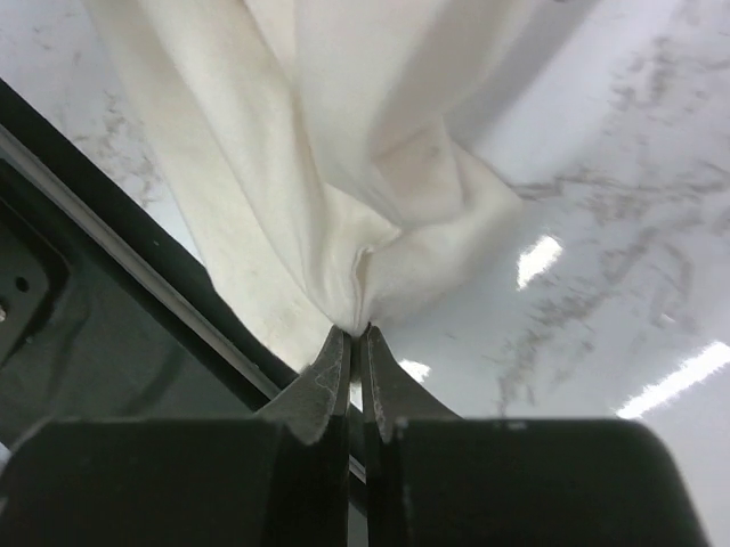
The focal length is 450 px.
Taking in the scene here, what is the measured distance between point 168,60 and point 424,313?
4.65 inches

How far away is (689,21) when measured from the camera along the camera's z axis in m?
0.113

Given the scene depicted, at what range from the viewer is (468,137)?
132 mm

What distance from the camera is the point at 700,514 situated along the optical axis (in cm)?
14.7

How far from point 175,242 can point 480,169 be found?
0.373 ft

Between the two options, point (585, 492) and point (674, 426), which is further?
point (674, 426)

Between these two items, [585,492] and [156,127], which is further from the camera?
[156,127]

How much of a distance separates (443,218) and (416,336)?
0.143 ft

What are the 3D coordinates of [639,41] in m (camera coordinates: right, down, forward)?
(0.073, -0.062, 0.116)

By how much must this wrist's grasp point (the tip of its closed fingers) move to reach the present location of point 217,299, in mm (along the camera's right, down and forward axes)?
(-54, -11, 22)

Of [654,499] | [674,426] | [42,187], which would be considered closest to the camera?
[654,499]

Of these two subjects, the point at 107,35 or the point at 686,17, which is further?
the point at 107,35

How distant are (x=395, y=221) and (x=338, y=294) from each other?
2.8 cm

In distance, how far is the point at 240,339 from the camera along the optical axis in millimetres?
176

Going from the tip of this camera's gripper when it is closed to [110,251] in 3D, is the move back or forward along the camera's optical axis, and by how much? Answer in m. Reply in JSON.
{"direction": "forward", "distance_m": 0.028}

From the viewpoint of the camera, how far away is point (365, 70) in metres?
0.115

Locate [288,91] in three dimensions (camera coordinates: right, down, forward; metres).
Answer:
(-0.023, -0.055, 0.133)

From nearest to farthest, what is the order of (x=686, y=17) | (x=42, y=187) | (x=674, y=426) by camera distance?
1. (x=686, y=17)
2. (x=674, y=426)
3. (x=42, y=187)

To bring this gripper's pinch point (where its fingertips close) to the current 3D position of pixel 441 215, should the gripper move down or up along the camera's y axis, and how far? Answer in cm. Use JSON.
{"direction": "up", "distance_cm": 3.8}

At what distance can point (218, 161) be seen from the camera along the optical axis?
0.491 feet

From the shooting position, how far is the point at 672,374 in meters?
0.137

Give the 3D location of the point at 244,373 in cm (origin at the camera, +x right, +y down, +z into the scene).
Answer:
(-4.8, 4.0, 17.9)

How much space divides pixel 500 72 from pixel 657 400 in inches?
4.44

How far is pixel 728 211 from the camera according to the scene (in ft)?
0.400

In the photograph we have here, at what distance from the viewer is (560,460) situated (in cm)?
3.2

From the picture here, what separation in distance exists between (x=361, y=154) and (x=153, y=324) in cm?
11.1

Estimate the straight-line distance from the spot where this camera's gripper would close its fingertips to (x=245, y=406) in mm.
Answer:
62
